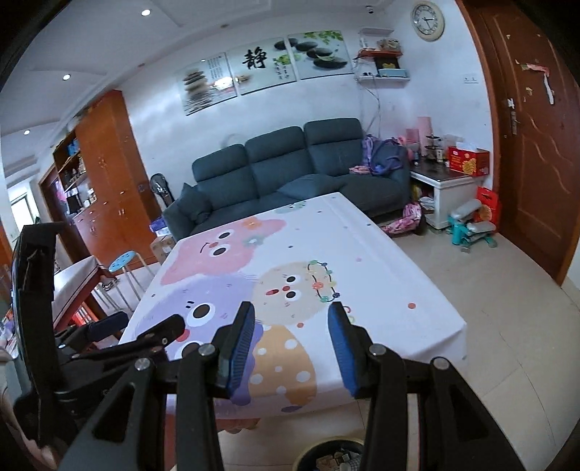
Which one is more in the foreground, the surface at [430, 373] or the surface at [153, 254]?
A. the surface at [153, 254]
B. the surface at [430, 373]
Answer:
B. the surface at [430, 373]
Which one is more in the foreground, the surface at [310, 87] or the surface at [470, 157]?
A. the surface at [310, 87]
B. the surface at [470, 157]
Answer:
B. the surface at [470, 157]
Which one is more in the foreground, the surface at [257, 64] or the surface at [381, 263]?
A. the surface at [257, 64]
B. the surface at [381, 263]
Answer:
B. the surface at [381, 263]
